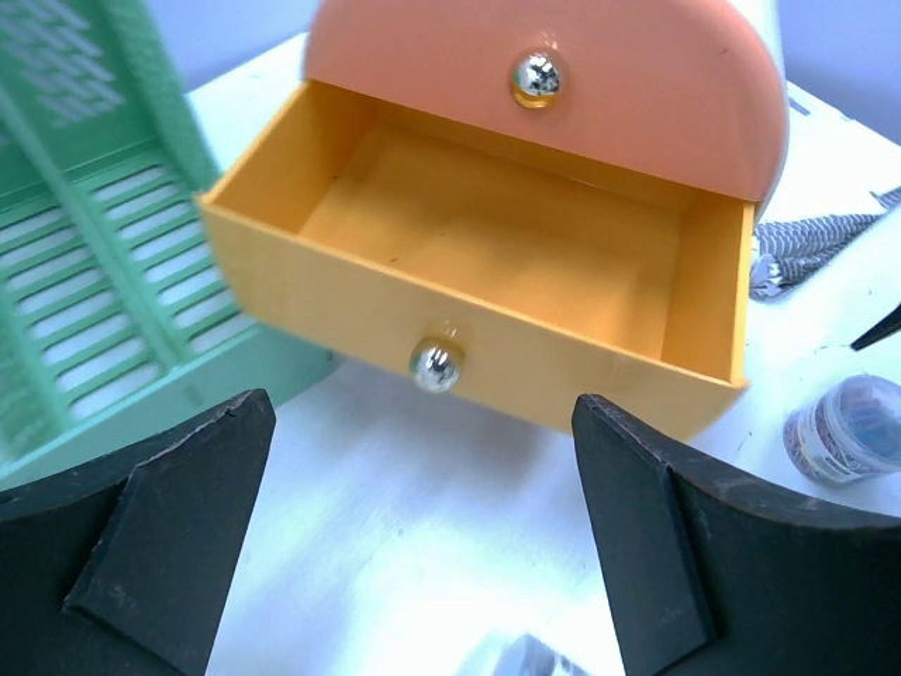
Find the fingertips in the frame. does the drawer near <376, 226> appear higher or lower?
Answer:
higher
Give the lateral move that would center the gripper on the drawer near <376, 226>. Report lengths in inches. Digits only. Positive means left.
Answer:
+1.2
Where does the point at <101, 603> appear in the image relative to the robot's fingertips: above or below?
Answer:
below
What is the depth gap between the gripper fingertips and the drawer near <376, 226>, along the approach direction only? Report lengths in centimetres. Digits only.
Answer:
16.6
